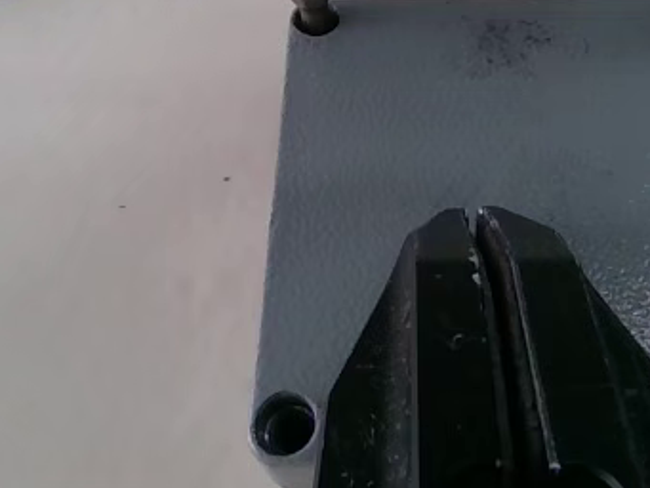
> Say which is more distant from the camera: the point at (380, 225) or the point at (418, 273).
The point at (380, 225).
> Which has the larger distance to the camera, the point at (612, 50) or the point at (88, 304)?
The point at (88, 304).
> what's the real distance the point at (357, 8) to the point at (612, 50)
0.04 metres.
